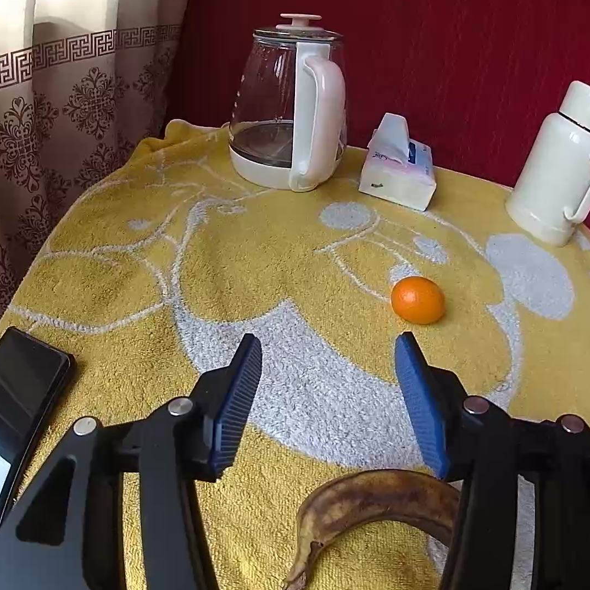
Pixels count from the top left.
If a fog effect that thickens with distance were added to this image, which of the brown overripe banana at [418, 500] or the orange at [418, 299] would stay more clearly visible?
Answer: The brown overripe banana
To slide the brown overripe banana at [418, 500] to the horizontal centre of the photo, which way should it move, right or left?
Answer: Left
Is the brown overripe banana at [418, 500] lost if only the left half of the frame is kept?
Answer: Yes
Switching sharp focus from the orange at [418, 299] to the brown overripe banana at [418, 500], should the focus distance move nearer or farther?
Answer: Nearer
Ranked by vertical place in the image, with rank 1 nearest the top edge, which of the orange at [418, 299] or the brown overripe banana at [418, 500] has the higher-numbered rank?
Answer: The brown overripe banana
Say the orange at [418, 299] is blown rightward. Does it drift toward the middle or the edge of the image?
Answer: The edge
